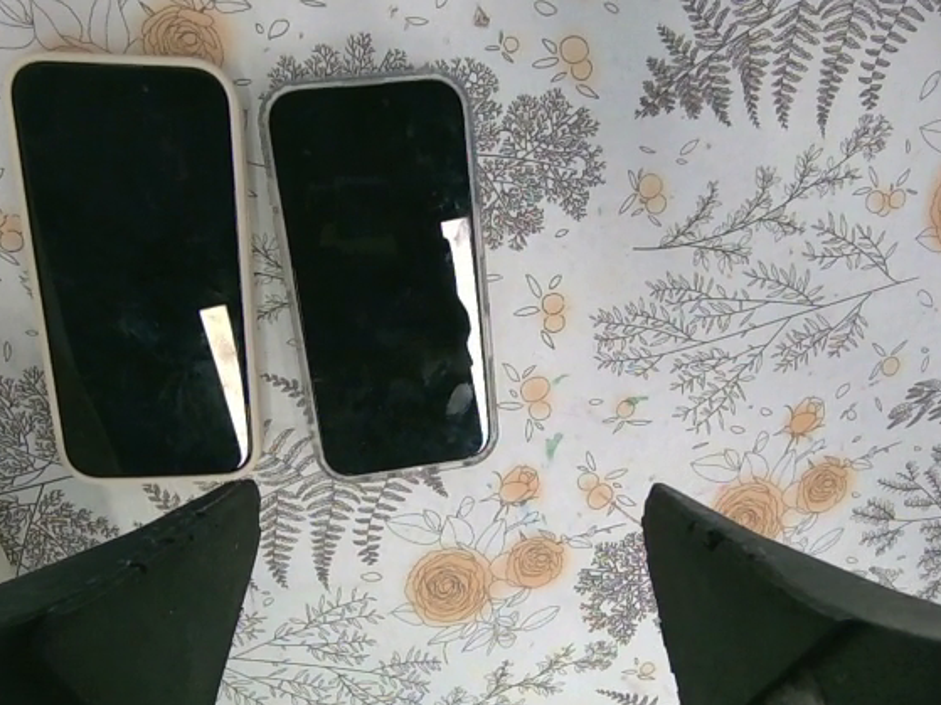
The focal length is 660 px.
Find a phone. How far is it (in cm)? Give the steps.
Position in the image: (128, 150)
Endpoints: (121, 58), (146, 476)
Span in pixels = √((146 - 121)² + (476 - 58)²) = 419 px
True span ≈ 14.7 cm
Distance from the camera = focal length × true span / span in pixels = 660 × 14.7 / 419 = 23.2 cm
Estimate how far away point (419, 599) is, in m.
0.300
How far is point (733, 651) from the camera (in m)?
0.100
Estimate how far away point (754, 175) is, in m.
0.272
